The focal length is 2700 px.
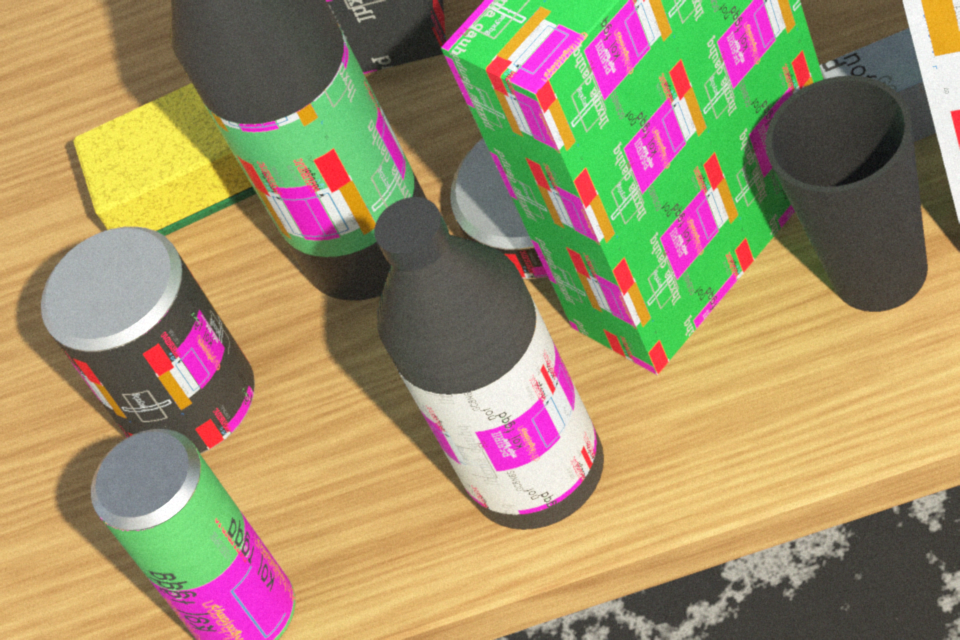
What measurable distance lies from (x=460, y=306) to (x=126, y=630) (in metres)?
0.279

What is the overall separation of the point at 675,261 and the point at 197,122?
12.13 inches

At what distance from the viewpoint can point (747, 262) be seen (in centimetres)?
134.6

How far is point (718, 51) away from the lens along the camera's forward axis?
124.6 cm

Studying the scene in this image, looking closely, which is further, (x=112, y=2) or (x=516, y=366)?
(x=112, y=2)

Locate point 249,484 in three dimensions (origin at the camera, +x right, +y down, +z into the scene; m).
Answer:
(-0.116, 0.083, 1.363)

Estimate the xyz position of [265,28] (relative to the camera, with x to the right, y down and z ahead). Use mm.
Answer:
(-100, -136, 1256)

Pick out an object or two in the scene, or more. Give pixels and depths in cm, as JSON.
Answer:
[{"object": "sponge", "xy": [161, 165], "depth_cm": 145.1}, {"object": "can", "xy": [147, 337], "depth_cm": 130.3}]

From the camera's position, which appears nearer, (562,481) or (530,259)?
(562,481)

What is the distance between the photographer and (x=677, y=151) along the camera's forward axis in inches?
49.45

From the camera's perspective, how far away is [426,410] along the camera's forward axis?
4.042ft

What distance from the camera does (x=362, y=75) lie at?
4.368ft

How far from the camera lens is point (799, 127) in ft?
4.159

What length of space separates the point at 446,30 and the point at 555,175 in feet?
1.019

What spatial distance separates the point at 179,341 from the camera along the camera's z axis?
4.328 ft

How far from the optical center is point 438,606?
4.230ft

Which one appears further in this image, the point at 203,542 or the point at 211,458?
the point at 211,458

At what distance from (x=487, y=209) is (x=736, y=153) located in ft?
0.475
